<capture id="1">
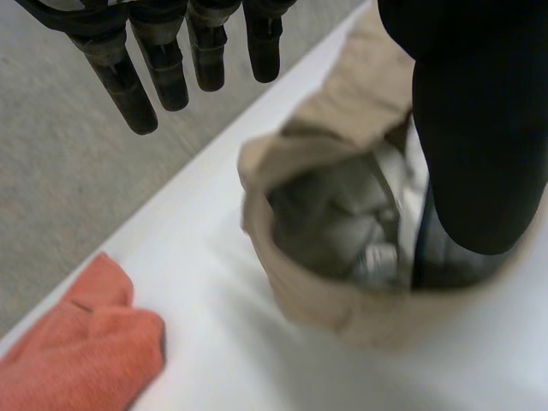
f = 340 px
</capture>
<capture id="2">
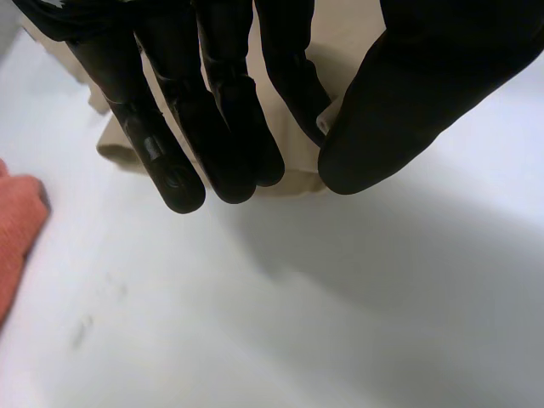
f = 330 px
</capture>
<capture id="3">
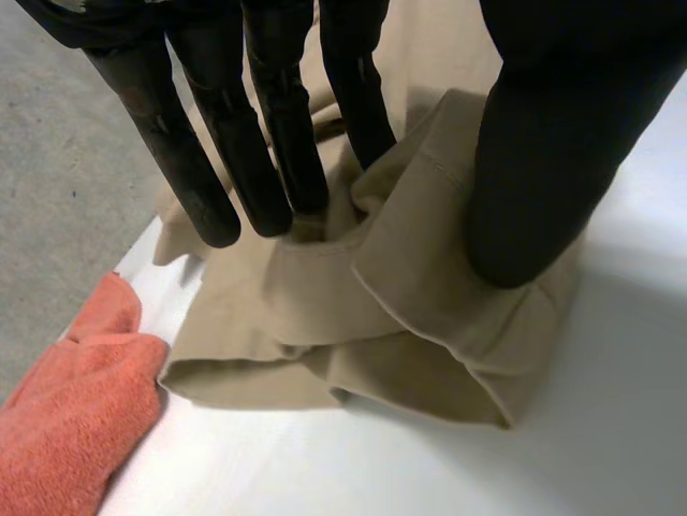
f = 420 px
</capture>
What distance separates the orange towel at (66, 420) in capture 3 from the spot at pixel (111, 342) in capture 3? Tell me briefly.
Around 3.0 inches.
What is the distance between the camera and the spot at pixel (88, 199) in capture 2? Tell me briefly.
11.7 inches.
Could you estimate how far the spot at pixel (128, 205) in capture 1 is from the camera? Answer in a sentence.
The camera is 26.2 inches from the spot at pixel (128, 205) in capture 1.
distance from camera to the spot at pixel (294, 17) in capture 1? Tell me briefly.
Close to 31.1 inches.
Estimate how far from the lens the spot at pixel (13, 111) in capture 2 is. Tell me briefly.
17.8 inches, roughly.
